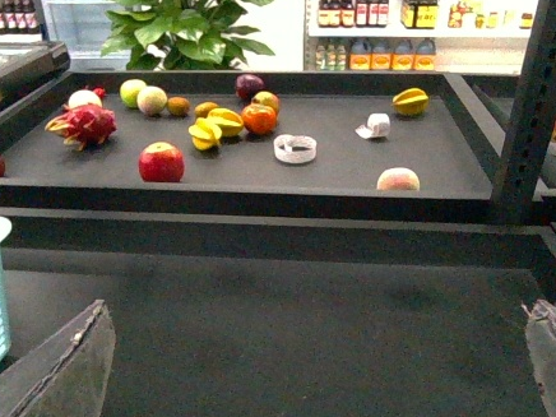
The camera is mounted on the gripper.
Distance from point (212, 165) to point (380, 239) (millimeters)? About 485 millimeters apart.
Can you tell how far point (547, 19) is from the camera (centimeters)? I'd say 64.7 centimeters.
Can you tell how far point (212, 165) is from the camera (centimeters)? Estimated at 115.3 centimeters.
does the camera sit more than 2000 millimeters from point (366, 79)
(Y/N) N
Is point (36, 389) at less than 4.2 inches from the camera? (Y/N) Y
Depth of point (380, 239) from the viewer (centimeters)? It's about 81.2 centimeters away.
